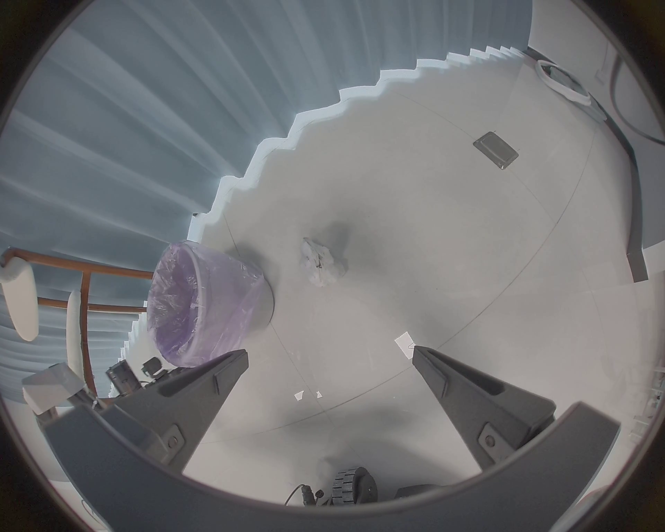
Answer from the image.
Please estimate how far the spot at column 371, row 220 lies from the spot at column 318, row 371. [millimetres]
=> 387 mm.
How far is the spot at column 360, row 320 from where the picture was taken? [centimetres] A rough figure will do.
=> 39 cm.
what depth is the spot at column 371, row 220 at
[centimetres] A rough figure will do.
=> 42 cm.
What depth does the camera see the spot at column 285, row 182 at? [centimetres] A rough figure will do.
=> 53 cm.
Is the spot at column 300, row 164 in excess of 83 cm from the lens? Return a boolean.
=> False
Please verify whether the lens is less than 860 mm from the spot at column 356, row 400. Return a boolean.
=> True
